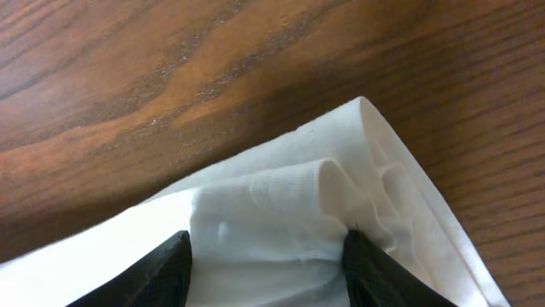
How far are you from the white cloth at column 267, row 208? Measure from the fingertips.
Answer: 1.6 cm.
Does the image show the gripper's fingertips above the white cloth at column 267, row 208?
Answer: No.
